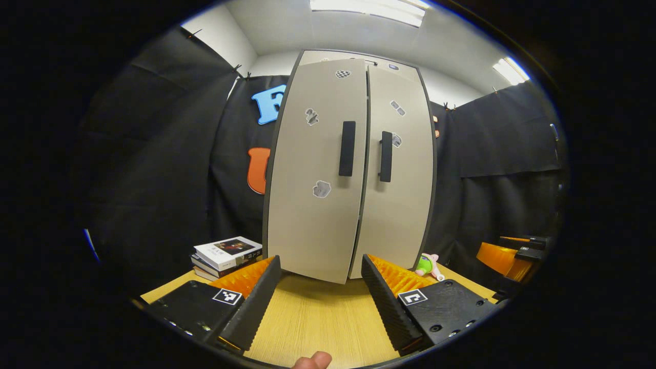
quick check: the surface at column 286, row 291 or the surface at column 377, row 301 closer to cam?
The surface at column 377, row 301 is closer to the camera.
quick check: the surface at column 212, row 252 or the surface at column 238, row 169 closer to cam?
Closer: the surface at column 212, row 252
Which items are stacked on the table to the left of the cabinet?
A stack of books is on the table to the left of the cabinet.
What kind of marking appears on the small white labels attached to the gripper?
The labels bear a black and white square marker pattern.
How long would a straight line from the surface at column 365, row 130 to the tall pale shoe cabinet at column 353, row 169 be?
It's about 111 millimetres.
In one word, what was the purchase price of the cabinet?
Unknown
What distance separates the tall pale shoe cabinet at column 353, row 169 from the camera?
Somewhere near 370 millimetres.
